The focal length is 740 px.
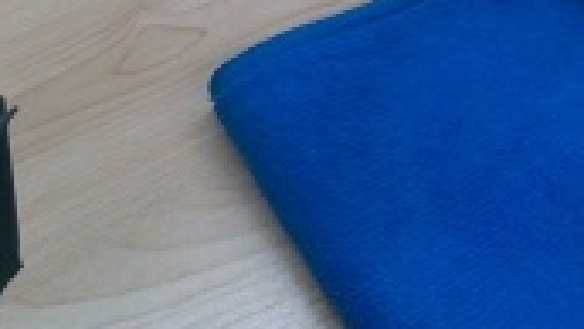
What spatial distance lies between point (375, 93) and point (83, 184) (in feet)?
0.291

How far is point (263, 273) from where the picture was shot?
200 millimetres

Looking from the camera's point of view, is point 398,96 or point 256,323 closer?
point 256,323

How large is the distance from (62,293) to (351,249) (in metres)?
0.076

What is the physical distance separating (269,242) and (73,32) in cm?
9.3

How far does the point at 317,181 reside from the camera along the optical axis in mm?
204

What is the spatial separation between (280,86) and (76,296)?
3.12 inches

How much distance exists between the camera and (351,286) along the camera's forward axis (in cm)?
19.6

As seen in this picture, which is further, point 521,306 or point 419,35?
point 419,35

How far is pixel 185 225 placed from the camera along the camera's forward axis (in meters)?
0.205

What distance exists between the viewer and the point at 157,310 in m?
0.193

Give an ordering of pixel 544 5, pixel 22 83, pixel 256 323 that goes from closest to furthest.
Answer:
pixel 256 323
pixel 22 83
pixel 544 5

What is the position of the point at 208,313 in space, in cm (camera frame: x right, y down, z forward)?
(-2.2, 3.8, 19.4)

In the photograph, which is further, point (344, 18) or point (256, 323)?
point (344, 18)

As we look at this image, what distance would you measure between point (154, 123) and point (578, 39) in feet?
0.452

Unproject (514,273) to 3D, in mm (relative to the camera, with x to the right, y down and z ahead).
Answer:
(59, 28, 204)

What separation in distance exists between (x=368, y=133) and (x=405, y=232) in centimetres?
3.0

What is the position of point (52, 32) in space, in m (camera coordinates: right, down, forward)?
(-0.077, -0.042, 0.229)

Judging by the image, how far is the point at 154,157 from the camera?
0.213 metres

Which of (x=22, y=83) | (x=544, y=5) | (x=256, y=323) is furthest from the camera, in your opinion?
(x=544, y=5)

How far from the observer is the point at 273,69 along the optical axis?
211 mm

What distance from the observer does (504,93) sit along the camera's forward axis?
228 millimetres

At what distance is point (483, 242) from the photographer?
20.7cm
